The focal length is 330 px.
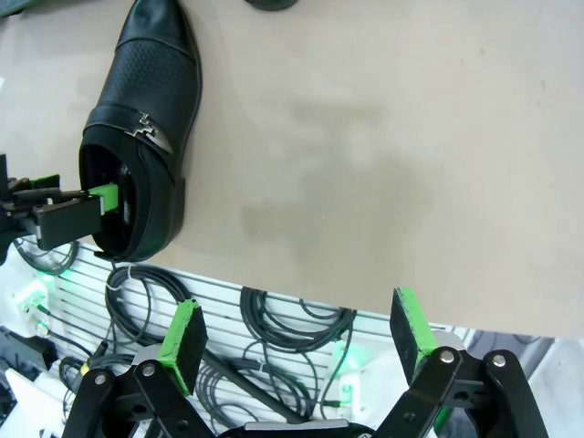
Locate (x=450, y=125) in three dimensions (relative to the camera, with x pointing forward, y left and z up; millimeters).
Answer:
(280, -149, 98)

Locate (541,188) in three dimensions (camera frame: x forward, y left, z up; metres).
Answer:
(0.281, -0.265, 0.042)

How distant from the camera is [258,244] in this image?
34.0cm

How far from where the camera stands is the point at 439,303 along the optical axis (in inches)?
13.14

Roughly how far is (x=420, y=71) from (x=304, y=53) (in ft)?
0.360

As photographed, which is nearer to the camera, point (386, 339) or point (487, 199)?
point (487, 199)

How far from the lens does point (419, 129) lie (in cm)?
28.5

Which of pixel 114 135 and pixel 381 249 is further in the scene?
pixel 381 249

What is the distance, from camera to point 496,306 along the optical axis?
32.6cm

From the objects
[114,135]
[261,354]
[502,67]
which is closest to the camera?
[114,135]

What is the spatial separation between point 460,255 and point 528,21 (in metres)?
0.269

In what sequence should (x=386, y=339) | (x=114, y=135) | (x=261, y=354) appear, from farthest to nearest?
(x=261, y=354) → (x=386, y=339) → (x=114, y=135)

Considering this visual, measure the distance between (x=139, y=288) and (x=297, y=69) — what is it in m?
0.463

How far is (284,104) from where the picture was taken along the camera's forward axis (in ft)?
0.969

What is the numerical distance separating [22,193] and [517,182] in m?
0.450

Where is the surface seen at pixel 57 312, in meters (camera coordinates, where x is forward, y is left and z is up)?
(0.602, 0.538, -0.192)

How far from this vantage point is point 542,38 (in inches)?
9.15

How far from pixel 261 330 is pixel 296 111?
0.368 metres

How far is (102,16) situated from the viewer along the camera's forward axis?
0.283 m

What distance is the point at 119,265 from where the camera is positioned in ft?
1.785

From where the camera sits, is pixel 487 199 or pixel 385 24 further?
pixel 487 199

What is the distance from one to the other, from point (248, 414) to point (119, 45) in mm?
667

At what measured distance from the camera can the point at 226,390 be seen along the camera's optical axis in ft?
1.944
